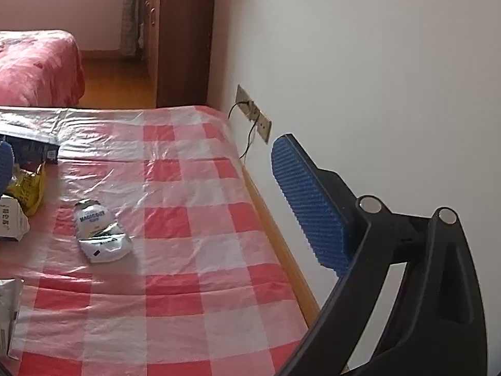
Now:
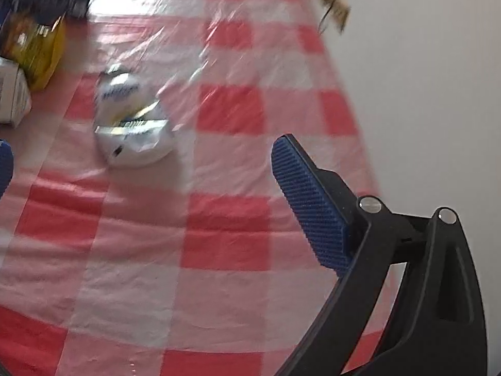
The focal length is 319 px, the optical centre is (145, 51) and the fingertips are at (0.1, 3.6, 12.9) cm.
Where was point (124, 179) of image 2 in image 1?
[101, 270]
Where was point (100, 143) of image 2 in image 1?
[83, 249]
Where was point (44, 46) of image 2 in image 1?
[33, 184]
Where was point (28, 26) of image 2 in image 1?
[17, 168]
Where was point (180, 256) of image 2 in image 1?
[145, 310]
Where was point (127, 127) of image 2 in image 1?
[99, 238]
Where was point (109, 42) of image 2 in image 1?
[76, 178]
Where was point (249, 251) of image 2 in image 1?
[188, 304]
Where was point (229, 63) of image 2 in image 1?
[163, 191]
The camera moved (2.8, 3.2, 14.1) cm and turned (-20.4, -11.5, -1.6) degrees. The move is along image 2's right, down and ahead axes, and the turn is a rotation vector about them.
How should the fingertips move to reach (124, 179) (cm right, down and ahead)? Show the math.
Match in image 1: (101, 270)
Lens distortion: too large to triangulate
Estimated depth ~ 21.7 cm
Right of the camera ~ -1.5 cm
Down from the camera ~ 9.3 cm
From the fingertips = (right, down, depth) - fingertips = (-1.5, 9.3, 21.7) - (0.1, 3.6, 12.9) = (-1.6, 5.7, 8.8) cm
Between the fingers? no
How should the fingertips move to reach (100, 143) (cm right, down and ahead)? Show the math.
Match in image 1: (83, 249)
Lens distortion: too large to triangulate
Estimated depth ~ 23.3 cm
Right of the camera ~ -3.4 cm
Down from the camera ~ 7.0 cm
From the fingertips = (right, down, depth) - fingertips = (-3.4, 7.0, 23.3) - (0.1, 3.6, 12.9) = (-3.5, 3.4, 10.4) cm
Between the fingers? no
